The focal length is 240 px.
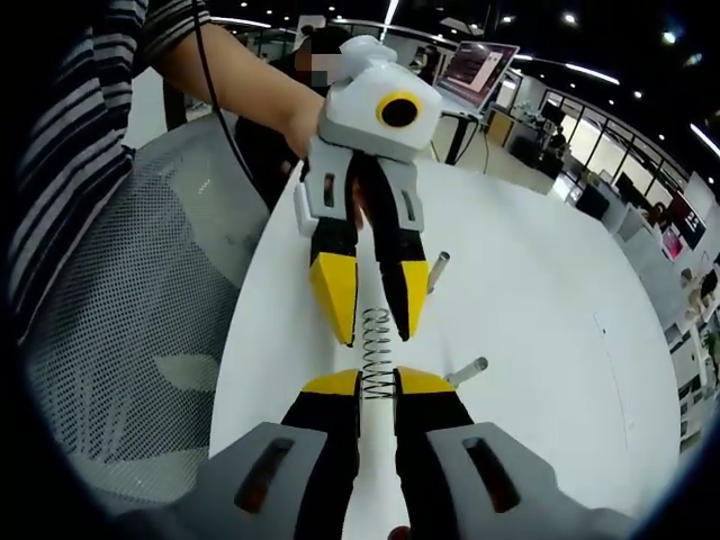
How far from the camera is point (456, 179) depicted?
0.520 m

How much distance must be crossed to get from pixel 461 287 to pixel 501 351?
9.7 cm

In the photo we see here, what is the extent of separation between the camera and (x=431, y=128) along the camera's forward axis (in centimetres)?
13.5

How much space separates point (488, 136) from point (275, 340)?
18.408ft

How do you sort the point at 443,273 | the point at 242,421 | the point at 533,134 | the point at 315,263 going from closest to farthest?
the point at 315,263 → the point at 242,421 → the point at 443,273 → the point at 533,134

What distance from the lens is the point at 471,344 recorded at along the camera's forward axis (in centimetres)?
23.7

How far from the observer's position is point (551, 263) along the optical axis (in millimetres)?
371

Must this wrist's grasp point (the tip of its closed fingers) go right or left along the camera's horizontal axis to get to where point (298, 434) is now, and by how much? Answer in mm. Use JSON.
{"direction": "left", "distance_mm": 24}

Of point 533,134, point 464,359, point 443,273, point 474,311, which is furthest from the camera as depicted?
point 533,134

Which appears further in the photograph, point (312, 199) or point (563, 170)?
point (563, 170)

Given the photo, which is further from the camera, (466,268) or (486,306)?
(466,268)

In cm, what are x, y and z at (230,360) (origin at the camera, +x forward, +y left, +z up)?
(18.6, 13.1, -8.7)

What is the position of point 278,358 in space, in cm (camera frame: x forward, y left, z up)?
(19.8, 8.3, -8.3)

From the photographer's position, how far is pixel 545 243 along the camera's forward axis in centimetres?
41.6

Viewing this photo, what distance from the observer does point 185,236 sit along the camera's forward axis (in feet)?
0.646

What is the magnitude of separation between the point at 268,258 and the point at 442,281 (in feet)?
0.720

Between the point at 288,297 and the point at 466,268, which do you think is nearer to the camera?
the point at 288,297

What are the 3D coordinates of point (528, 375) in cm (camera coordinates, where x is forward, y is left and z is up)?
(21.4, -18.7, -12.6)

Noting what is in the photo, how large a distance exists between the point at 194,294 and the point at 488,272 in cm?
37.9

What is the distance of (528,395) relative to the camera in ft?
0.647

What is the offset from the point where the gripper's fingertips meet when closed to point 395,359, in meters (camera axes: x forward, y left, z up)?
(0.090, -0.021, -0.025)

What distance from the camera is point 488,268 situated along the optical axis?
32.5 centimetres

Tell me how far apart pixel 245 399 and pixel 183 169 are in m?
0.241

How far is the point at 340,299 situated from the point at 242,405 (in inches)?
5.72

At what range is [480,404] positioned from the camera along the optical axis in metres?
0.190

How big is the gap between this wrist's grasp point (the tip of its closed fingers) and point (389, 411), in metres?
0.085

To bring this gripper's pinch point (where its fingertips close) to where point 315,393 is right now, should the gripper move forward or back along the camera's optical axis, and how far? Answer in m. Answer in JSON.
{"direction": "back", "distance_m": 0.042}
